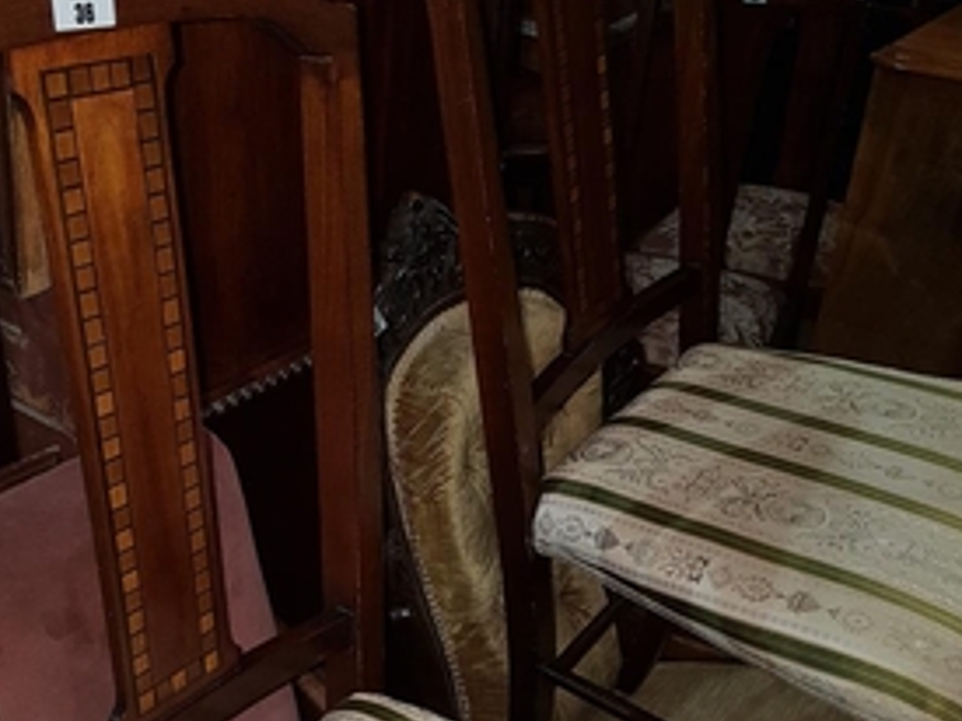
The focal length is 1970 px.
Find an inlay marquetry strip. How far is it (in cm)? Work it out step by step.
Position in the image: (134, 376)
Opposite edges: (92, 40), (169, 698)
Size in the image = sqrt((169 - 92)**2 + (698 - 40)**2) = 662 px
Real size ~ 39.0 cm
Distance = focal length * real size / size in the image = 1970 * 39.0 / 662 = 116.1 cm
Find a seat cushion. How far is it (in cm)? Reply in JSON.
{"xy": [837, 530], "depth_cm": 147.4}
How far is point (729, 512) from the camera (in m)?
1.492
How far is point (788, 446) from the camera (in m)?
1.560
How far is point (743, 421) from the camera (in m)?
1.593
